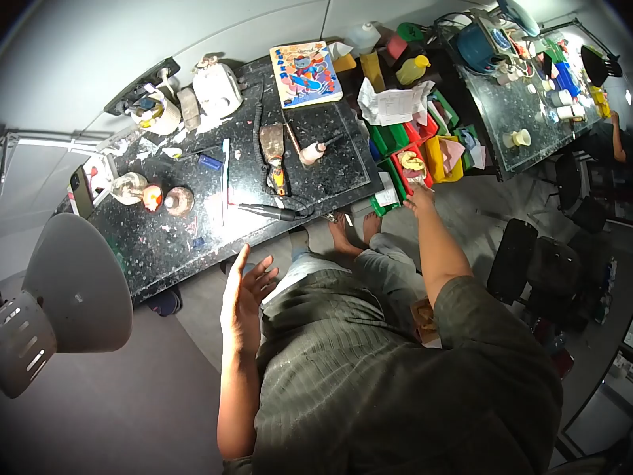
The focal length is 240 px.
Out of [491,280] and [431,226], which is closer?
[431,226]

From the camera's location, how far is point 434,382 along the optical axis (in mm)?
192

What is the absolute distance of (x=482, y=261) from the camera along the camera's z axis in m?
1.531

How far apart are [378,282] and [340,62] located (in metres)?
0.792

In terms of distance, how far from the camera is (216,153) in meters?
0.572

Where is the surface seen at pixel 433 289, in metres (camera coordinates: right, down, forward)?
(0.219, 0.095, 0.411)

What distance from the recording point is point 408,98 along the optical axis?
0.580m

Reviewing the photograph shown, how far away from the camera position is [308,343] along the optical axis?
1.130ft

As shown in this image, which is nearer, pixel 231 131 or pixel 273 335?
pixel 273 335

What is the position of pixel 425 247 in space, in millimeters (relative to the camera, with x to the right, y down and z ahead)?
(242, 21, 503)

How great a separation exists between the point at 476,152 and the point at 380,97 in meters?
0.433

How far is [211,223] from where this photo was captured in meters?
0.600

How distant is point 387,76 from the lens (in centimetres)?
66.8

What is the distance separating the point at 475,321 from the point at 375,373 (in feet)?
0.501

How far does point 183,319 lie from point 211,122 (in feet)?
4.242

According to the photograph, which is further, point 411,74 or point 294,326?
point 411,74

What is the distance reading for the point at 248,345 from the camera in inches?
12.70

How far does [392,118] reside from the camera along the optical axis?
2.196ft

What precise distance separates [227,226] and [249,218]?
6.3 centimetres

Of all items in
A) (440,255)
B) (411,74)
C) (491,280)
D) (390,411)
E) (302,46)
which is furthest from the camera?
(491,280)

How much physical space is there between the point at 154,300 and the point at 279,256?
728mm

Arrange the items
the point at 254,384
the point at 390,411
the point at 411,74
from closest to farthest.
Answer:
1. the point at 390,411
2. the point at 254,384
3. the point at 411,74

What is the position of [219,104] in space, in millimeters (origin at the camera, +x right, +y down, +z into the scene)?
(-237, -331, 502)
